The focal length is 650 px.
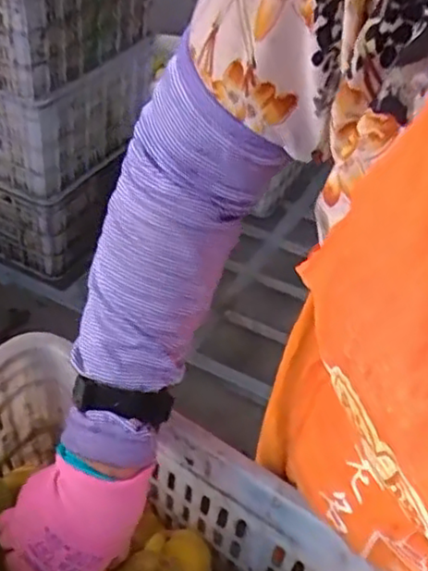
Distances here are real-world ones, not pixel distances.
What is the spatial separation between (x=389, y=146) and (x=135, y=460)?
0.265 m

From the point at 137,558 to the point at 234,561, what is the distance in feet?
0.322

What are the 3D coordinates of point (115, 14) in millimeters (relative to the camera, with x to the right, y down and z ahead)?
(-247, -660, 1645)

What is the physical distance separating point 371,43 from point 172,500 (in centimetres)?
42.1

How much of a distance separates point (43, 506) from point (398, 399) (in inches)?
10.80

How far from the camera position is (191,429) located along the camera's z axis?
508 millimetres

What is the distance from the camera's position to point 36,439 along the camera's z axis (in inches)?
25.16

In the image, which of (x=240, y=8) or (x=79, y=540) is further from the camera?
(x=79, y=540)

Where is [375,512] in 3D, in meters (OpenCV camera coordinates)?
(0.097, 0.137, 0.396)

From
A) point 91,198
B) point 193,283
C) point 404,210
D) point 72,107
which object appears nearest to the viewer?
point 404,210

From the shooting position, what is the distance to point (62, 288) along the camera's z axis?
184.0 centimetres

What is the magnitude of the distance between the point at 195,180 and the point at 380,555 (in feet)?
0.829

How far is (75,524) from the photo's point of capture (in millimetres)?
429

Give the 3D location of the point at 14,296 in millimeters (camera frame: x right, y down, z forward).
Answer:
(-639, 38, 2047)

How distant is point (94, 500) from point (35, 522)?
0.045 meters

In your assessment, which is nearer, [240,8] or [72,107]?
[240,8]

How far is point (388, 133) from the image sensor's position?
10.75 inches

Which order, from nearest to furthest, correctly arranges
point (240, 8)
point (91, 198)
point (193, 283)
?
1. point (240, 8)
2. point (193, 283)
3. point (91, 198)

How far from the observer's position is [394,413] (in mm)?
288

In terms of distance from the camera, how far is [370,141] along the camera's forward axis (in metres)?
0.280

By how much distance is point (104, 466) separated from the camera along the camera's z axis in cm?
42.6

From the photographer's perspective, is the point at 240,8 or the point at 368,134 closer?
the point at 368,134

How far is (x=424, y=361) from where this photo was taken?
0.877 feet
